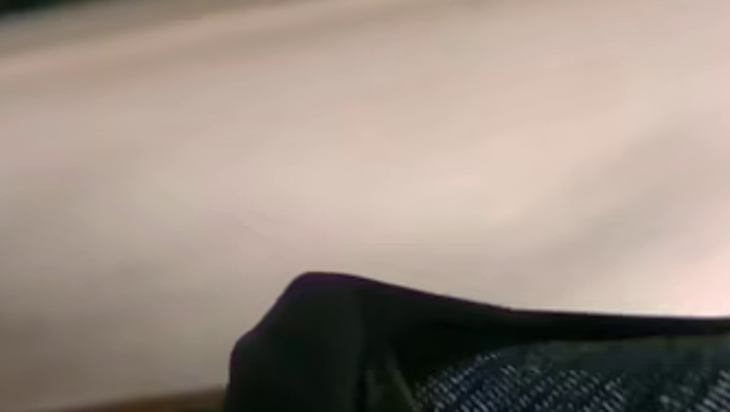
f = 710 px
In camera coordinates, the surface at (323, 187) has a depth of 526 millimetres.
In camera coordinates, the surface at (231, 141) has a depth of 493 millimetres.
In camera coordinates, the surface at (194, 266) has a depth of 579 millimetres.
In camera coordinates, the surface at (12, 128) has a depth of 479 millimetres.
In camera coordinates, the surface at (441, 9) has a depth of 430 millimetres.
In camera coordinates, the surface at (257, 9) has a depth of 433 millimetres.
